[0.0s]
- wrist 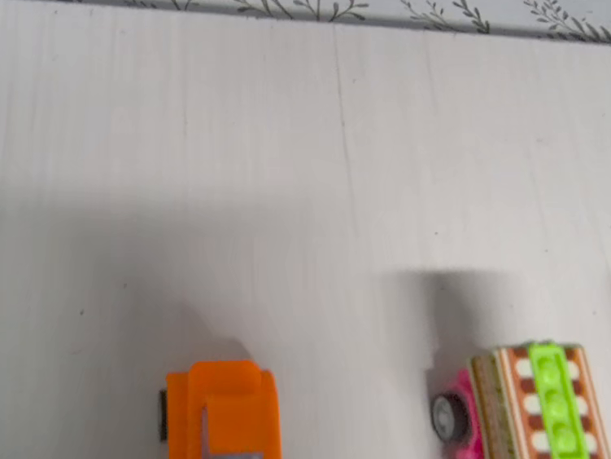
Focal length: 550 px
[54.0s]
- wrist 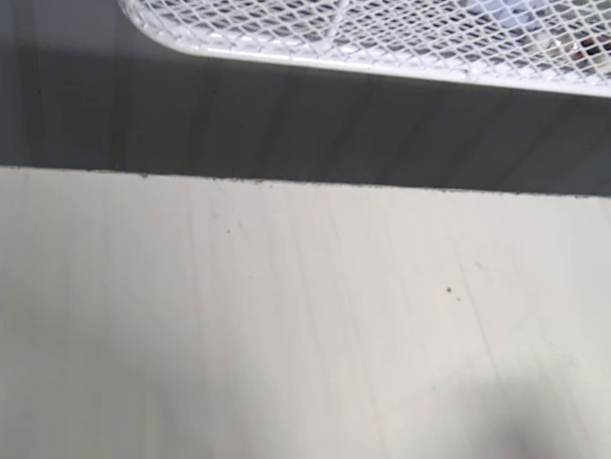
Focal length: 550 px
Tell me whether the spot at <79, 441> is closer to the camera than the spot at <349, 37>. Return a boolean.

True

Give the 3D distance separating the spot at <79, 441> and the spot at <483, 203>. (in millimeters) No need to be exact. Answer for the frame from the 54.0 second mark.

Roughly 140 millimeters.

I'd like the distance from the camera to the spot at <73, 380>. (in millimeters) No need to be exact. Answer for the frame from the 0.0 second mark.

Somewhere near 141 millimeters.

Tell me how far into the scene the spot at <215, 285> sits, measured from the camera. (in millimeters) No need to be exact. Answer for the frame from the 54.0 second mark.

Approximately 139 millimeters.

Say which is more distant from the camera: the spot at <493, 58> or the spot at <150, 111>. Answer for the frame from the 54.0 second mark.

I think the spot at <150, 111>.

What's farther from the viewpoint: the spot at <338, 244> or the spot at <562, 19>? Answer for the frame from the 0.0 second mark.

The spot at <562, 19>.

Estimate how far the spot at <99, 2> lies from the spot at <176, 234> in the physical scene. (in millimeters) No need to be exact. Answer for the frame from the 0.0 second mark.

Best guess: 160 millimeters.

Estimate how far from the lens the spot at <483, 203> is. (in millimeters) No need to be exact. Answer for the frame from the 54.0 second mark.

Depth: 188 millimeters.

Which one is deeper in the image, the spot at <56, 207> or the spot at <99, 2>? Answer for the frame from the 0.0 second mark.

The spot at <99, 2> is deeper.

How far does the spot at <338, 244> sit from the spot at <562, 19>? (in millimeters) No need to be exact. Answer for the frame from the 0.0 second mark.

~240 millimeters

